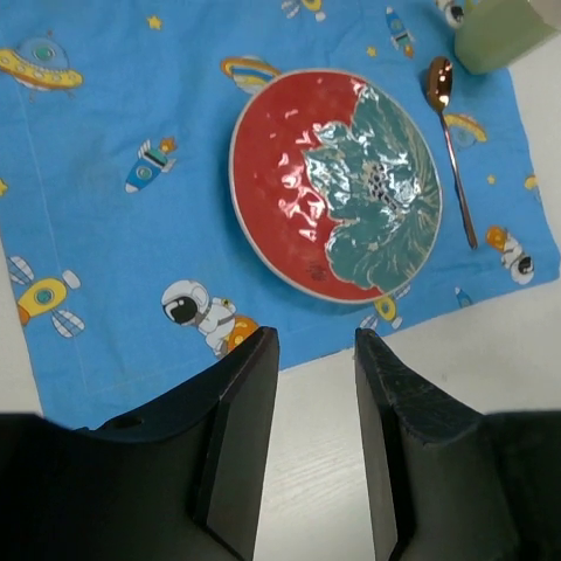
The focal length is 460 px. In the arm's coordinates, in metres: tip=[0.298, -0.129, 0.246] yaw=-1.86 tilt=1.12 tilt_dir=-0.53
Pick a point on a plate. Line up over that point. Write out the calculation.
Plate: pixel (337, 198)
Spot straight below the gripper: (191, 354)
Error right in the image ~ 0.121 m
Error up in the image ~ 0.143 m
Image right, in the arm's axes = (cos(yaw), sin(yaw)) = (cos(-1.86), sin(-1.86)) = (-0.285, -0.958)
Image up, in the arm's axes = (-sin(yaw), cos(yaw)) = (0.958, -0.285)
Move = error right * image right + error up * image up = 0.121 * (-0.285, -0.958) + 0.143 * (0.958, -0.285) = (0.103, -0.157) m
Goal = tip + move = (0.298, -0.129) + (0.103, -0.157) = (0.401, -0.286) m
Length of the move = sqrt(0.103**2 + (-0.157)**2) = 0.188 m
Lined up before moving (within 0.02 m)? 0.188 >= 0.02, so no
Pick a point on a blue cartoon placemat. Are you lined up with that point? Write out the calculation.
Blue cartoon placemat: pixel (106, 104)
Spot straight below the gripper: (191, 354)
Error right in the image ~ -0.074 m
Error up in the image ~ 0.189 m
Image right, in the arm's axes = (cos(yaw), sin(yaw)) = (cos(-1.86), sin(-1.86)) = (-0.285, -0.958)
Image up, in the arm's axes = (-sin(yaw), cos(yaw)) = (0.958, -0.285)
Move = error right * image right + error up * image up = -0.074 * (-0.285, -0.958) + 0.189 * (0.958, -0.285) = (0.202, 0.017) m
Goal = tip + move = (0.298, -0.129) + (0.202, 0.017) = (0.500, -0.112) m
Length of the move = sqrt(0.202**2 + 0.017**2) = 0.203 m
Lined up (within 0.02 m)? 0.203 >= 0.02, so no
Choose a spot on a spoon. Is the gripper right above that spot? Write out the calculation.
Spoon: pixel (441, 69)
Spot straight below the gripper: (191, 354)
Error right in the image ~ 0.238 m
Error up in the image ~ 0.301 m
Image right, in the arm's axes = (cos(yaw), sin(yaw)) = (cos(-1.86), sin(-1.86)) = (-0.285, -0.958)
Image up, in the arm's axes = (-sin(yaw), cos(yaw)) = (0.958, -0.285)
Move = error right * image right + error up * image up = 0.238 * (-0.285, -0.958) + 0.301 * (0.958, -0.285) = (0.221, -0.314) m
Goal = tip + move = (0.298, -0.129) + (0.221, -0.314) = (0.519, -0.443) m
Length of the move = sqrt(0.221**2 + (-0.314)**2) = 0.384 m
Lined up (within 0.02 m)? 0.384 >= 0.02, so no
